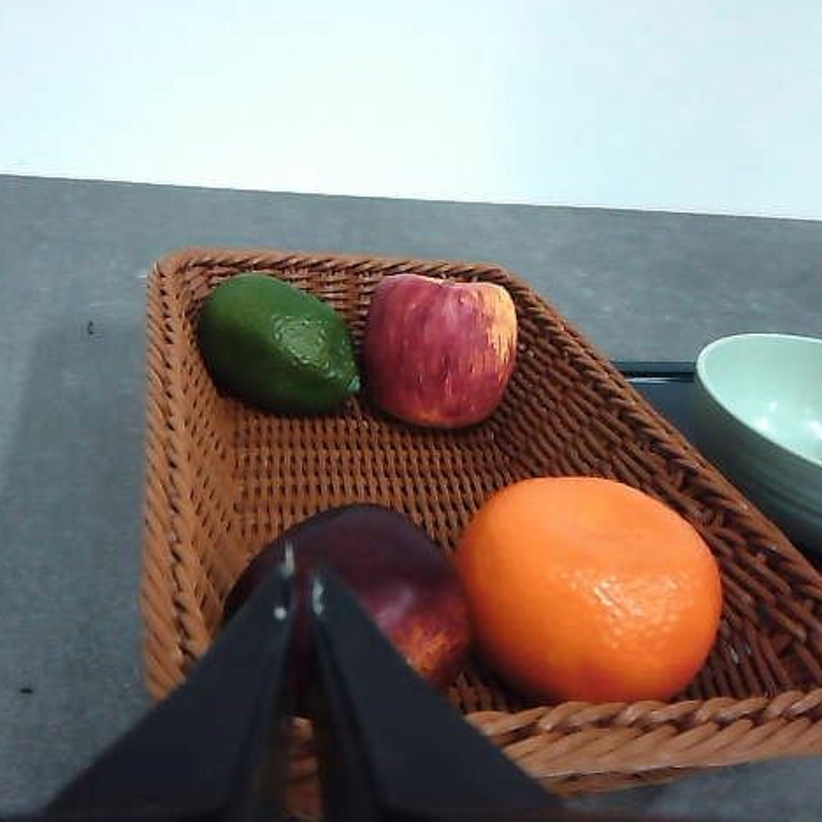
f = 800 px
To centre the green fruit at [276, 346], which direction would be counterproductive to pan, right or left? -> right
For someone behind the camera facing the same way, is the bowl at [771, 390] on their right-hand side? -> yes
With x increasing rightward, is the step dx from the image centre to the green fruit at [276, 346] positive? -> no
